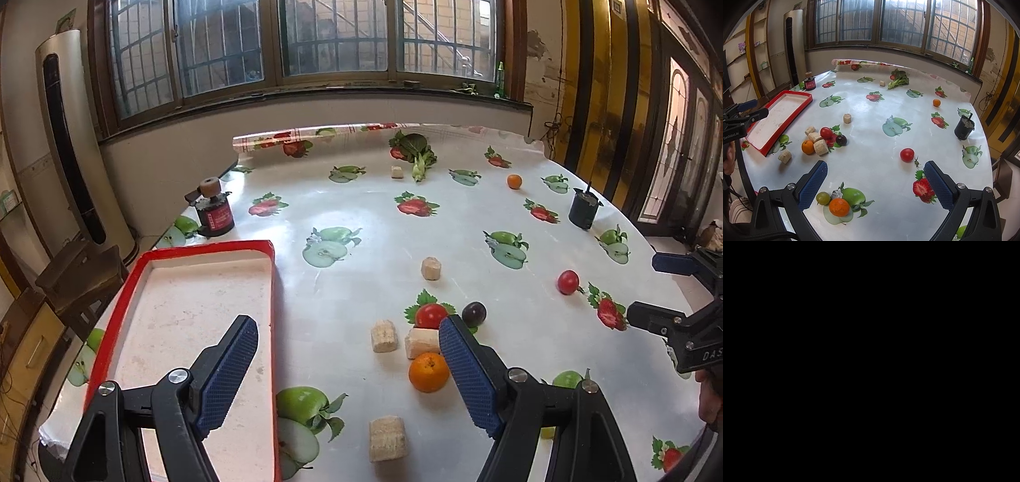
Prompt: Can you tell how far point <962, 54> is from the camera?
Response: 943 mm

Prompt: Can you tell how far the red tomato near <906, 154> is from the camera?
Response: 245 mm

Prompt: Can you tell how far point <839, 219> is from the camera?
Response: 150 mm

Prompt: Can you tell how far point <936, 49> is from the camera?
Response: 1079 mm

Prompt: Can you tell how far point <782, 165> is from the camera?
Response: 218 mm

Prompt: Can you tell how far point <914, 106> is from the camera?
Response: 435 mm

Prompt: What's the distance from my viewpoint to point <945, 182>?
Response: 64 mm

